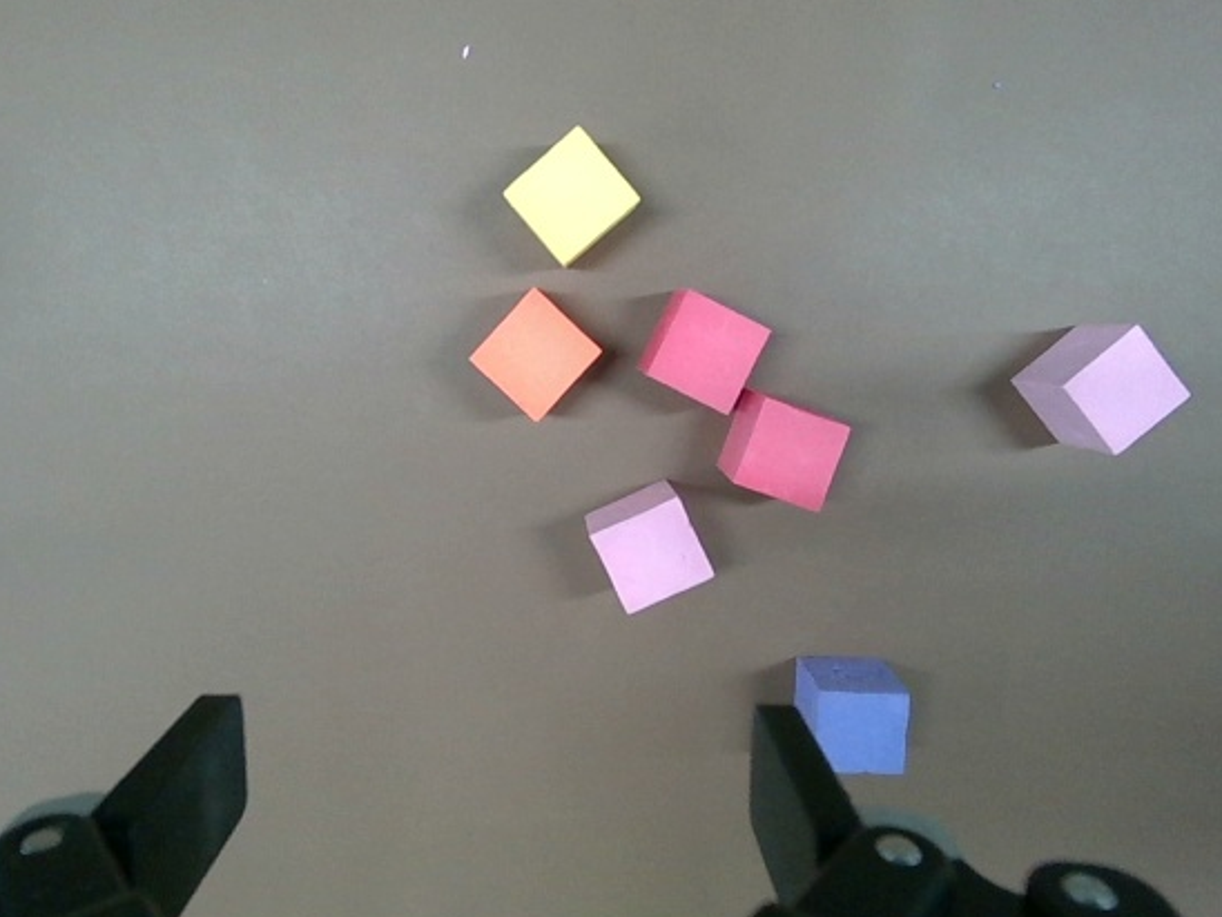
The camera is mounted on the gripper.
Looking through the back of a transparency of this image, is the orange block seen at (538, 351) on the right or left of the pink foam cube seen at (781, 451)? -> Right
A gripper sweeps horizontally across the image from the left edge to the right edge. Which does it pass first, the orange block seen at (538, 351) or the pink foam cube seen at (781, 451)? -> The orange block
